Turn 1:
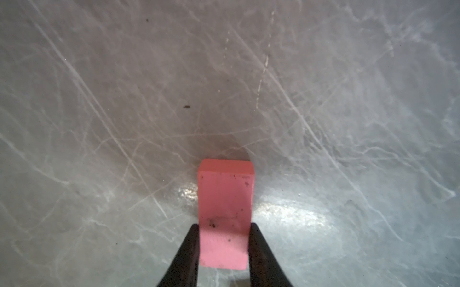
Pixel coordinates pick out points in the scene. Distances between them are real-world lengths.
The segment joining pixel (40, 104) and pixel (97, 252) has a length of 4.0 inches.
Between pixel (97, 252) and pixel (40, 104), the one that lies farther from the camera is pixel (97, 252).
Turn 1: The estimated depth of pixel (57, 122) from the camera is 3.7 inches.
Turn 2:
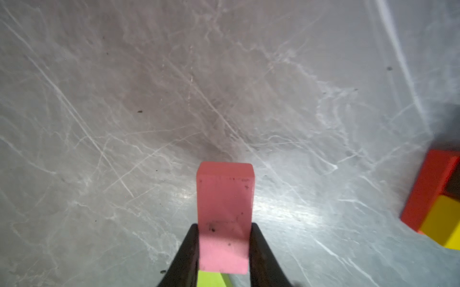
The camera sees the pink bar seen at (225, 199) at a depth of 3.2 inches.
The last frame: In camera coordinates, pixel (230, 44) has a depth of 4.2 inches.
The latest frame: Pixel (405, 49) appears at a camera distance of 4.1 inches.
